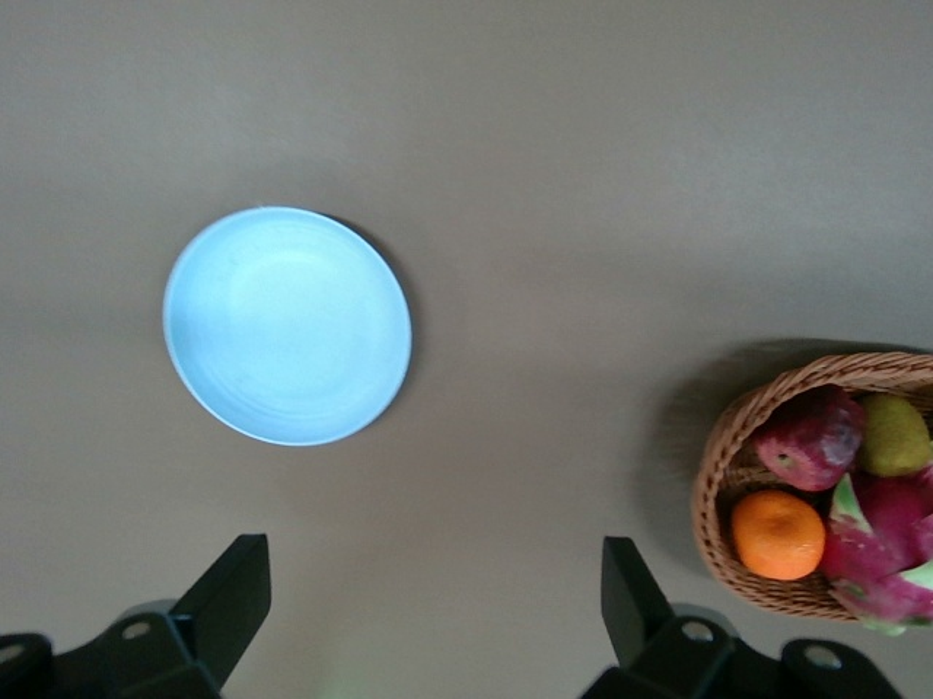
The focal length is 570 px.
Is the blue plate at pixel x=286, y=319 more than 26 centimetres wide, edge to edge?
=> no
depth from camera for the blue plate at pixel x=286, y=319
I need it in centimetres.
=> ~47 centimetres
